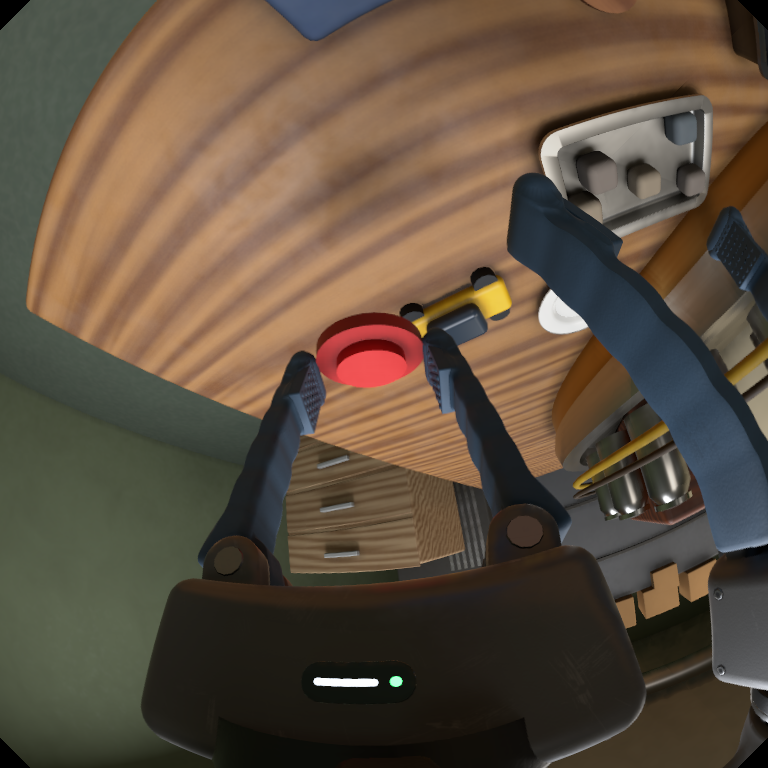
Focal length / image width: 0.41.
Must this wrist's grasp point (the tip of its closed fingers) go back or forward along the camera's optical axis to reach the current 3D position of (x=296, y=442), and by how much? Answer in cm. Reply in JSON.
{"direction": "back", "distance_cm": 3.9}

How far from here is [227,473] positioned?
9.185 ft

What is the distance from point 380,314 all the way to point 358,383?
1.83 inches

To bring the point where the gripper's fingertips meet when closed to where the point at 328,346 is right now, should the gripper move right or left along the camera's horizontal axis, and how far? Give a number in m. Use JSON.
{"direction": "left", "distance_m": 0.021}

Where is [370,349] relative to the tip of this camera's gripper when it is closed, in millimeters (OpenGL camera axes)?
(0, 7, 23)

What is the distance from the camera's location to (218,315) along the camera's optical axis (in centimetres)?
31.1

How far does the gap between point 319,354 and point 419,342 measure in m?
0.053

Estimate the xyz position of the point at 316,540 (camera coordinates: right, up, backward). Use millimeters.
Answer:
(-366, -848, -1536)

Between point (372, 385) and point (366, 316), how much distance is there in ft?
0.159

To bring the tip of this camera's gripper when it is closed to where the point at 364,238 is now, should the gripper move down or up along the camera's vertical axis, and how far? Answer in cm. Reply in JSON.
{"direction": "up", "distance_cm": 12.1}

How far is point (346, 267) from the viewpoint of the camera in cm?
28.8

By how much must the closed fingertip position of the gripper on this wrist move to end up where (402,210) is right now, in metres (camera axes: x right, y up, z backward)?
(0.023, 0.138, -0.064)

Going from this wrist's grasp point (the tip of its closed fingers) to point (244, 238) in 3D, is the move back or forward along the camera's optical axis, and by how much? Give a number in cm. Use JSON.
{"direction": "forward", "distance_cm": 6.2}

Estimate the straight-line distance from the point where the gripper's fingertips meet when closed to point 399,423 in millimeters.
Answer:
468

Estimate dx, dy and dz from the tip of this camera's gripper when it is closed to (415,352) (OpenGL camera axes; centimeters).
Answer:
(2.4, 0.7, 0.5)

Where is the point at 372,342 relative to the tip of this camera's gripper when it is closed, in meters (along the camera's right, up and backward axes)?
(0.001, 0.011, 0.021)

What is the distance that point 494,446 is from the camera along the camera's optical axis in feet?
0.309

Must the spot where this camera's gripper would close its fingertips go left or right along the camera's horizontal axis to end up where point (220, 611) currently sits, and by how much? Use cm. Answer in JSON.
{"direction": "left", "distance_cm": 2.7}

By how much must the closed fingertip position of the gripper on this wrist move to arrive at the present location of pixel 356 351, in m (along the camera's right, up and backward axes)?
(-0.007, 0.006, 0.022)

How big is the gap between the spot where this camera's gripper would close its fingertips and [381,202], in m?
0.151
